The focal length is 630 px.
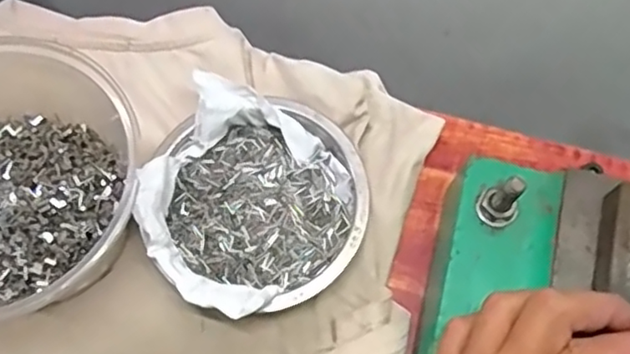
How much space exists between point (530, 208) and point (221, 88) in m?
0.18

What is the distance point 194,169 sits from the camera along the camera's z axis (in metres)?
0.37

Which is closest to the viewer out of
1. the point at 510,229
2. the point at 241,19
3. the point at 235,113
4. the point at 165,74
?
the point at 510,229

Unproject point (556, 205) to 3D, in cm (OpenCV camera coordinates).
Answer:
(12.1, 1.4, 31.5)

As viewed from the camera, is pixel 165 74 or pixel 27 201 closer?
pixel 27 201

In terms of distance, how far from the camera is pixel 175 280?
32.3cm

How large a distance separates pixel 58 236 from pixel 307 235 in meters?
0.14

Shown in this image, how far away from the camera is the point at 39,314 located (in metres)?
0.34

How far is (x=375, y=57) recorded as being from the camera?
503mm

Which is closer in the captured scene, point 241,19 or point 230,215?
point 230,215

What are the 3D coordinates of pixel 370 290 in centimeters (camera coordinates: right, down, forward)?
(3.1, 6.3, 35.0)

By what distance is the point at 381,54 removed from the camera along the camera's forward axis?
50.2cm

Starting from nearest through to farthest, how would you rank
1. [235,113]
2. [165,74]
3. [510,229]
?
[510,229] < [235,113] < [165,74]

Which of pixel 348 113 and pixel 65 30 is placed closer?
pixel 348 113

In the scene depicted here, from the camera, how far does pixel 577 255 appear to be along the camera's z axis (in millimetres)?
301

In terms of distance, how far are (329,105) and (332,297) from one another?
0.11 metres

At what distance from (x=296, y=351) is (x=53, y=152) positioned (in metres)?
0.17

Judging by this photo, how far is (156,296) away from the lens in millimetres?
343

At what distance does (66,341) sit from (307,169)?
0.16 metres

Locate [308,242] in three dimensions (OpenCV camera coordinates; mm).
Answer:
(-4, 37, 352)

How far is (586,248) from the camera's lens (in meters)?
0.30

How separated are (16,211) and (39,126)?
54 mm

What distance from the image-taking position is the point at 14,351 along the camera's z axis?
33.1 cm
